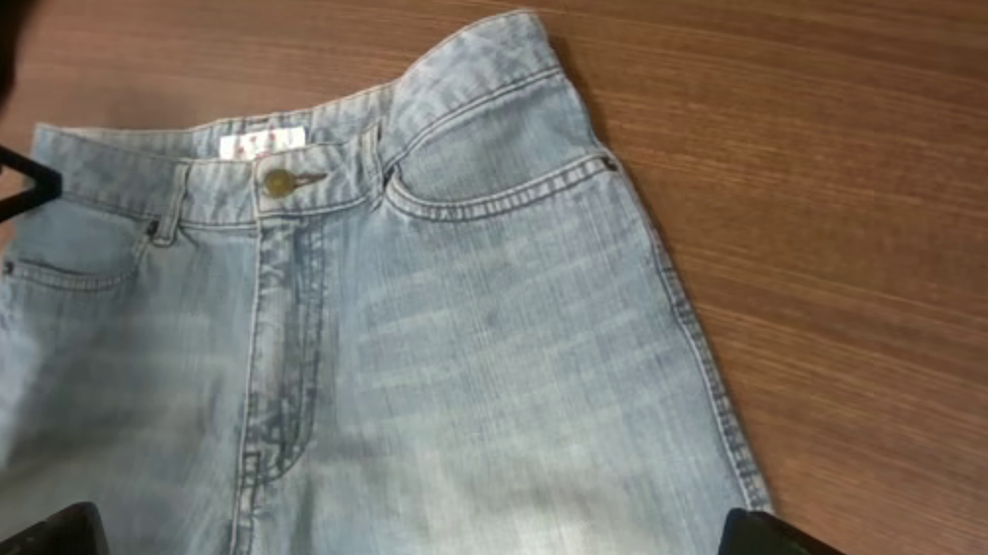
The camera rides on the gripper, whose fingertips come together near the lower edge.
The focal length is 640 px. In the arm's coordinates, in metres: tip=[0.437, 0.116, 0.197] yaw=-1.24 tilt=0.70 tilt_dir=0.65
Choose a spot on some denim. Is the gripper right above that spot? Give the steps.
Denim: at (361, 382)
Spot straight below the gripper: (543, 482)
Gap right in the picture ≈ -0.090 m
Gap up in the picture ≈ 0.048 m
Picture right, in the arm's axes = (cos(yaw), sin(yaw)) = (cos(-1.24), sin(-1.24)) = (0.325, -0.946)
Picture up, in the arm's axes = (-sin(yaw), cos(yaw)) = (0.946, 0.325)
Move = gap right × picture right + gap up × picture up = -0.090 × (0.325, -0.946) + 0.048 × (0.946, 0.325) = (0.016, 0.101) m
Goal = tip + move = (0.437, 0.116) + (0.016, 0.101) = (0.453, 0.217) m
Length of the move = √(0.016² + 0.101²) = 0.102 m
Lined up (within 0.02 m)? 0.102 ≥ 0.02, so no
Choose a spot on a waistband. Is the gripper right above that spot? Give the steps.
Waistband: at (142, 172)
Spot straight below the gripper: (543, 482)
Gap right in the picture ≈ -0.241 m
Gap up in the picture ≈ 0.182 m
Picture right, in the arm's axes = (cos(yaw), sin(yaw)) = (cos(-1.24), sin(-1.24)) = (0.325, -0.946)
Picture up, in the arm's axes = (-sin(yaw), cos(yaw)) = (0.946, 0.325)
Move = gap right × picture right + gap up × picture up = -0.241 × (0.325, -0.946) + 0.182 × (0.946, 0.325) = (0.094, 0.287) m
Goal = tip + move = (0.437, 0.116) + (0.094, 0.287) = (0.531, 0.403) m
Length of the move = √(0.094² + 0.287²) = 0.302 m
Lined up (within 0.02 m)? 0.302 ≥ 0.02, so no
